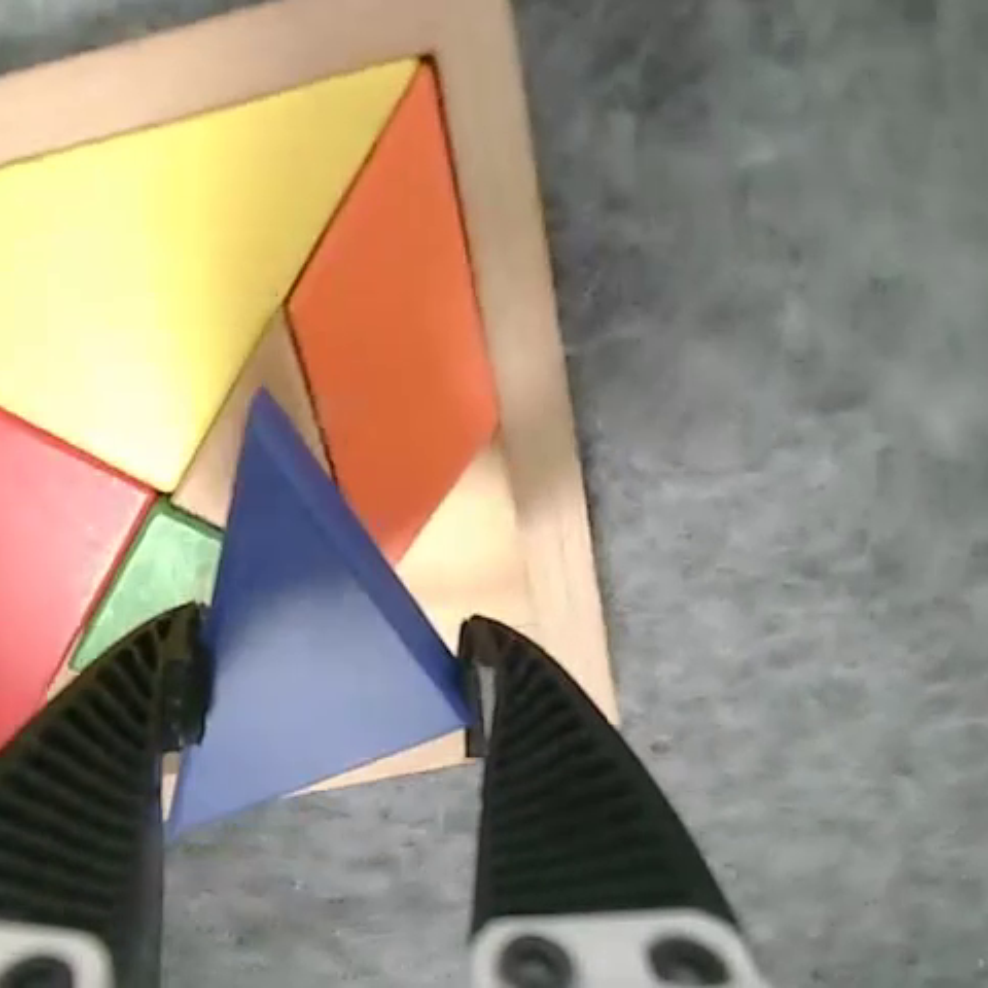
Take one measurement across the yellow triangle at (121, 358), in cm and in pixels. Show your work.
Physical size ≈ 4.9 cm
Endpoints: (66, 151), (155, 487)
Apparent size = sqrt((155 - 66)^2 + (487 - 151)^2) = 348 px
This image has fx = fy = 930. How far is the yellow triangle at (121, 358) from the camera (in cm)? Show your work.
Distance = focal length * physical size / apparent size = 930 * 4.9 / 348 = 13.1 cm
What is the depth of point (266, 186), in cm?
12.5
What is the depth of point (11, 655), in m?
0.158
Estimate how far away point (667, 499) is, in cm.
15.1
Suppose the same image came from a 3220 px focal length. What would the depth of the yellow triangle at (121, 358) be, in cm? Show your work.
Distance = focal length * physical size / apparent size = 3220 * 4.9 / 348 = 45.3 cm
